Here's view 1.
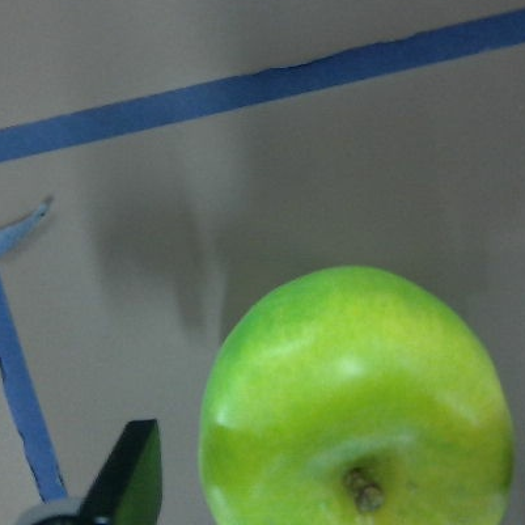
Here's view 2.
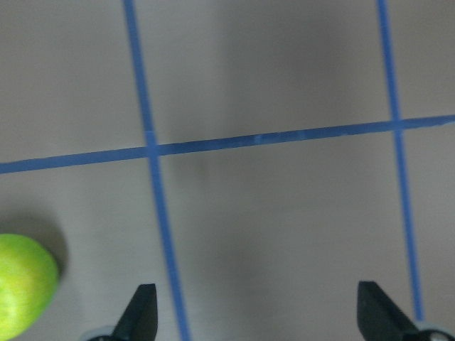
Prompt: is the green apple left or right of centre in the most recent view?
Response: Left.

